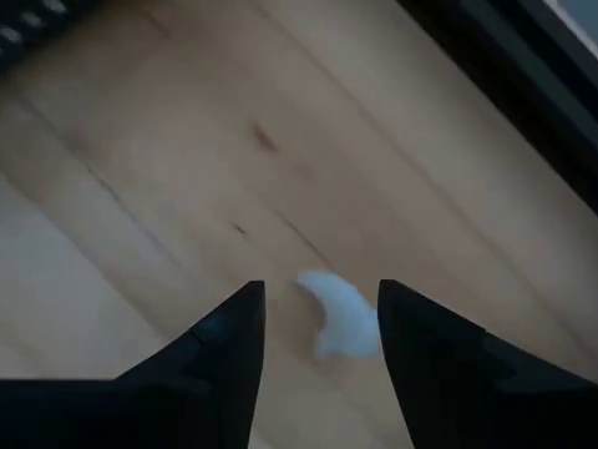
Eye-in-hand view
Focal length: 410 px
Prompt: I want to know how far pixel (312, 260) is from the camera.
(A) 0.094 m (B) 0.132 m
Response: B

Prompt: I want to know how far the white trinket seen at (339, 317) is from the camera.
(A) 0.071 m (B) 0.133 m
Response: B

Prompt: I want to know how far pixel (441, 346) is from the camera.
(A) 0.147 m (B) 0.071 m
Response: B

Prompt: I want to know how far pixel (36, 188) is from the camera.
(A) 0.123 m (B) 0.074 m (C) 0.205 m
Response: A

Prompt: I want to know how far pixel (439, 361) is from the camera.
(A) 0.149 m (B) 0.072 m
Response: B

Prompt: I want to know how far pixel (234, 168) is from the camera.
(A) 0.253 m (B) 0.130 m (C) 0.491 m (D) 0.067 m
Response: B

